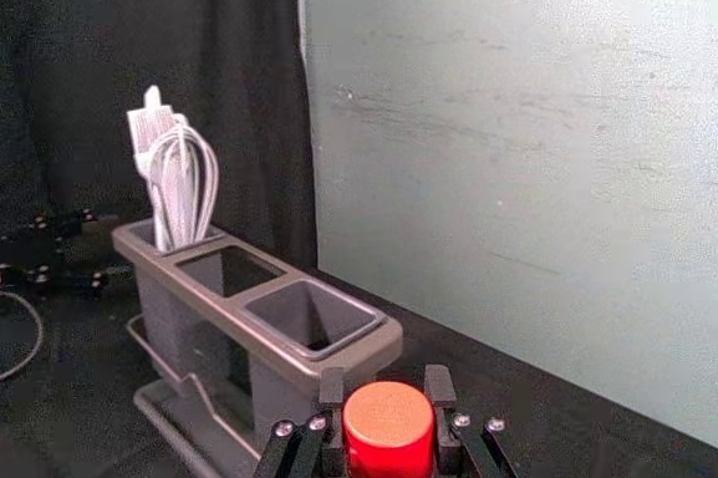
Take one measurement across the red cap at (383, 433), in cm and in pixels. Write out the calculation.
Physical size: about 2.6 cm
Edge pixels: (342, 433), (436, 433)
Size in pixels = 436 - 342 = 94 px
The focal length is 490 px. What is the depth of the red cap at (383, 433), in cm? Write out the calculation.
Distance = focal length * physical size / size in pixels = 490 * 2.6 / 94 = 13.6 cm
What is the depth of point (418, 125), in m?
0.84
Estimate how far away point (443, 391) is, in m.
0.15
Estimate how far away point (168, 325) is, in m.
0.35
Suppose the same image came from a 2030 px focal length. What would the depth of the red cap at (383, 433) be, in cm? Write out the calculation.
Distance = focal length * physical size / size in pixels = 2030 * 2.6 / 94 = 56.1 cm
